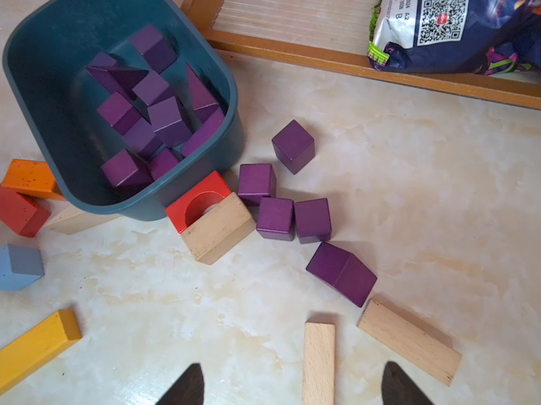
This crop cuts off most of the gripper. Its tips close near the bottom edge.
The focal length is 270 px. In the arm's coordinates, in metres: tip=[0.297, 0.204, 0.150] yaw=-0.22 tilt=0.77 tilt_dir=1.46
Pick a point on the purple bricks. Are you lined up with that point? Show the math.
Purple bricks: at (341, 272)
Where the gripper would land if it went straight down: (307, 344)
Error right in the image ~ 0.028 m
Error up in the image ~ 0.052 m
Image right, in the arm's axes = (cos(yaw), sin(yaw)) = (cos(-0.22), sin(-0.22)) = (0.976, -0.218)
Image up, in the arm's axes = (-sin(yaw), cos(yaw)) = (0.218, 0.976)
Move = error right * image right + error up * image up = 0.028 * (0.976, -0.218) + 0.052 * (0.218, 0.976) = (0.039, 0.045) m
Goal = tip + move = (0.297, 0.204) + (0.039, 0.045) = (0.336, 0.249) m
Length of the move = sqrt(0.039**2 + 0.045**2) = 0.060 m
Lined up (within 0.02 m)? 0.060 >= 0.02, so no
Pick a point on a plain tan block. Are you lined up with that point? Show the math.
Plain tan block: at (318, 380)
Where the gripper would land if it went straight down: (307, 344)
Error right in the image ~ 0.007 m
Error up in the image ~ -0.024 m
Image right, in the arm's axes = (cos(yaw), sin(yaw)) = (cos(-0.22), sin(-0.22)) = (0.976, -0.218)
Image up, in the arm's axes = (-sin(yaw), cos(yaw)) = (0.218, 0.976)
Move = error right * image right + error up * image up = 0.007 * (0.976, -0.218) + (-0.024) * (0.218, 0.976) = (0.002, -0.025) m
Goal = tip + move = (0.297, 0.204) + (0.002, -0.025) = (0.299, 0.179) m
Length of the move = sqrt(0.002**2 + (-0.025)**2) = 0.025 m
Lined up (within 0.02 m)? 0.025 >= 0.02, so no
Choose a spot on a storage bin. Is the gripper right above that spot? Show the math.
Storage bin: at (44, 93)
Where the gripper would land if it went straight down: (307, 344)
Error right in the image ~ -0.266 m
Error up in the image ~ 0.221 m
Image right, in the arm's axes = (cos(yaw), sin(yaw)) = (cos(-0.22), sin(-0.22)) = (0.976, -0.218)
Image up, in the arm's axes = (-sin(yaw), cos(yaw)) = (0.218, 0.976)
Move = error right * image right + error up * image up = -0.266 * (0.976, -0.218) + 0.221 * (0.218, 0.976) = (-0.211, 0.274) m
Goal = tip + move = (0.297, 0.204) + (-0.211, 0.274) = (0.086, 0.478) m
Length of the move = sqrt((-0.211)**2 + 0.274**2) = 0.346 m
Lined up (within 0.02 m)? 0.346 >= 0.02, so no
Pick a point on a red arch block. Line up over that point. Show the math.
Red arch block: at (197, 196)
Where the gripper would land if it went straight down: (307, 344)
Error right in the image ~ -0.098 m
Error up in the image ~ 0.116 m
Image right, in the arm's axes = (cos(yaw), sin(yaw)) = (cos(-0.22), sin(-0.22)) = (0.976, -0.218)
Image up, in the arm's axes = (-sin(yaw), cos(yaw)) = (0.218, 0.976)
Move = error right * image right + error up * image up = -0.098 * (0.976, -0.218) + 0.116 * (0.218, 0.976) = (-0.070, 0.135) m
Goal = tip + move = (0.297, 0.204) + (-0.070, 0.135) = (0.227, 0.339) m
Length of the move = sqrt((-0.070)**2 + 0.135**2) = 0.152 m
Lined up before moving (within 0.02 m)? 0.152 >= 0.02, so no
